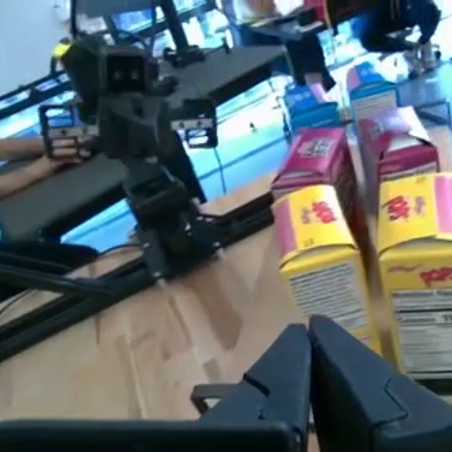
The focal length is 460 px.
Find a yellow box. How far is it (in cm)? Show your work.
Position in the image: (322, 269)
Edges: (289, 285), (362, 266)
Size in the image = sqrt((362 - 289)**2 + (285 - 266)**2) = 75 px
Actual size ~ 3.8 cm
Depth = focal length * actual size / size in the image = 460 * 3.8 / 75 = 23.3 cm
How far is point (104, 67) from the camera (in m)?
0.49
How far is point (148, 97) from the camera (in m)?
0.49
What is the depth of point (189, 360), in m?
0.59
